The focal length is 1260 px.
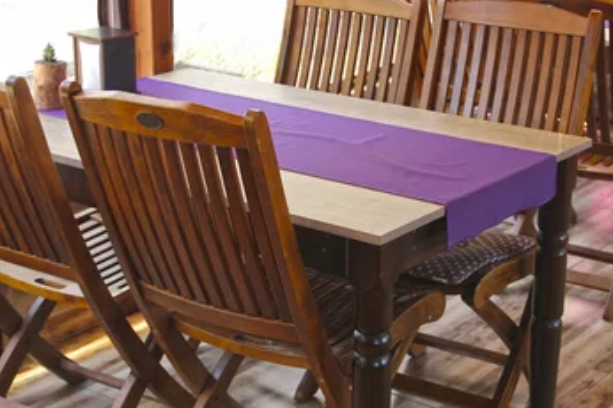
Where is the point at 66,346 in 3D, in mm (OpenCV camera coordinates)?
(-735, 438, 3906)

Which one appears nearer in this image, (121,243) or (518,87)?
(121,243)

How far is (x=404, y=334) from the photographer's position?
2794mm

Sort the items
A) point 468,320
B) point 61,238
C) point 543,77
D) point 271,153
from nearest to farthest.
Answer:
point 271,153 < point 61,238 < point 543,77 < point 468,320

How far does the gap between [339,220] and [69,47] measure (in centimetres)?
183

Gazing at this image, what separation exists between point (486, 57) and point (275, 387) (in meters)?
1.12

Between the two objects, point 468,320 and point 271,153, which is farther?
point 468,320

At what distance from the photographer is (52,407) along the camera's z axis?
3560mm

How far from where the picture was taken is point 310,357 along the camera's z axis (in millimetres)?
2599

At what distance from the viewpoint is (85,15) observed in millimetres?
4138

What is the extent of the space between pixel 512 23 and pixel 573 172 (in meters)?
0.60

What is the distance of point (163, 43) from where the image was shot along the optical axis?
4268 millimetres

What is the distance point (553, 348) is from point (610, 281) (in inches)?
40.5

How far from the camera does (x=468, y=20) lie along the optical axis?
3594 millimetres

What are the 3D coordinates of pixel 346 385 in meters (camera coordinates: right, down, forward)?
(0.09, 0.39, 2.70)

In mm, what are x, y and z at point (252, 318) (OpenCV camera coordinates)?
(-113, 239, 2640)

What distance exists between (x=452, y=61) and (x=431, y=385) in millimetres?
950

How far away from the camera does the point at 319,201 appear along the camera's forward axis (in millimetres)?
2667

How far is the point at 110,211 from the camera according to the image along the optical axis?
271 cm

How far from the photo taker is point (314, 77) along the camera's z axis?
3.97m

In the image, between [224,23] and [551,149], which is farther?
[224,23]

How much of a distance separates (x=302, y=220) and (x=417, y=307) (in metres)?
0.40

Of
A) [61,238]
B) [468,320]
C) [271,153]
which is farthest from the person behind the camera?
[468,320]
